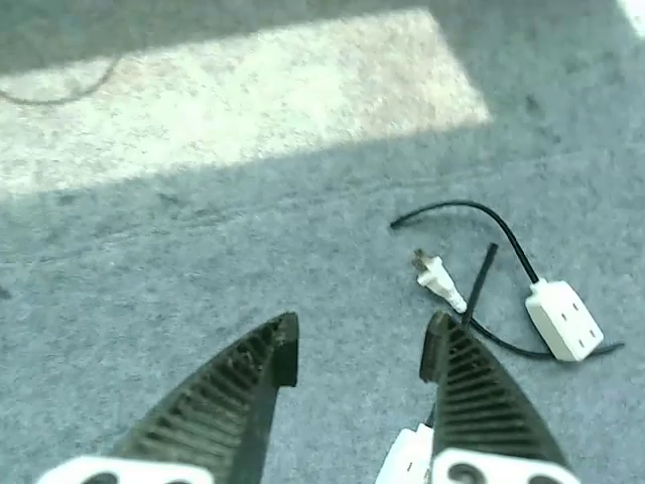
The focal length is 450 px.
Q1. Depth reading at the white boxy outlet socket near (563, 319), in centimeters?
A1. 29.9

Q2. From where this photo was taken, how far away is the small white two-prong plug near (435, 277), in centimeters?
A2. 29.3

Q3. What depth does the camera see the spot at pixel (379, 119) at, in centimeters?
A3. 31.4

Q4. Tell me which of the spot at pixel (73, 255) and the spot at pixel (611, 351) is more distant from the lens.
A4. spot at pixel (611, 351)

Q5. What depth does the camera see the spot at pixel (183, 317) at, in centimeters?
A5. 28.7

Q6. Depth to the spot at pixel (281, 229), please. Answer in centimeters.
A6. 29.9

